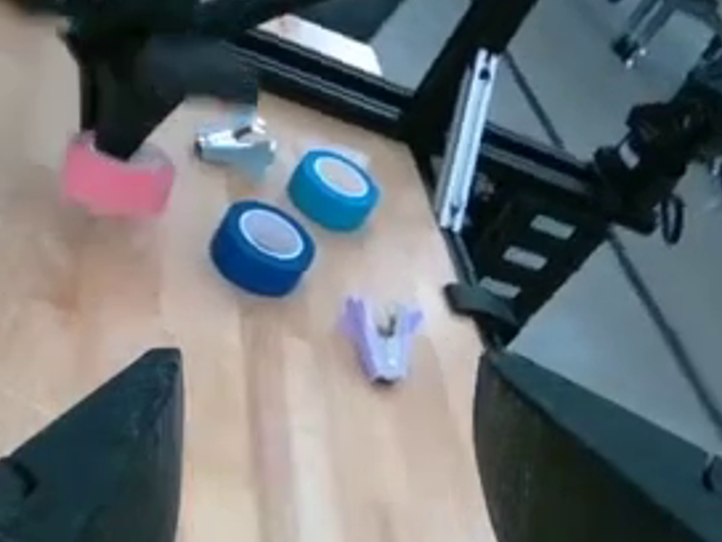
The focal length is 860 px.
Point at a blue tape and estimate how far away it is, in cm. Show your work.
Pixel: (264, 243)
Opposite edges: (218, 228), (303, 271)
Size in the image = sqrt((303 - 218)**2 + (271 - 228)**2) = 95 px
Physical size ~ 5.7 cm
Depth = focal length * physical size / size in the image = 860 * 5.7 / 95 = 51.6 cm
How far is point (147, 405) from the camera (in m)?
0.088
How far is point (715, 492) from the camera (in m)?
0.069
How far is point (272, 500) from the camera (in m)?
0.408
